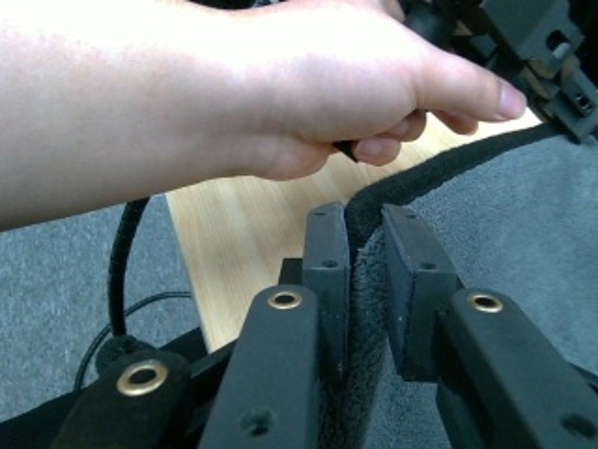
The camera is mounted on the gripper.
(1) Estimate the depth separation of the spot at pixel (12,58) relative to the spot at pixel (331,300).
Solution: about 1.5 inches
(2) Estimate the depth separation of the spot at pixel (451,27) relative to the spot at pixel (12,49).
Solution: about 2.6 inches
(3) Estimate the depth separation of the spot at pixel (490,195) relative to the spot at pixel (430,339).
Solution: about 3.8 inches
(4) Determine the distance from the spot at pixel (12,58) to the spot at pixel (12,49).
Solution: about 0.1 inches
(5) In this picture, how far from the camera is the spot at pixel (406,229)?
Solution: about 3.7 inches
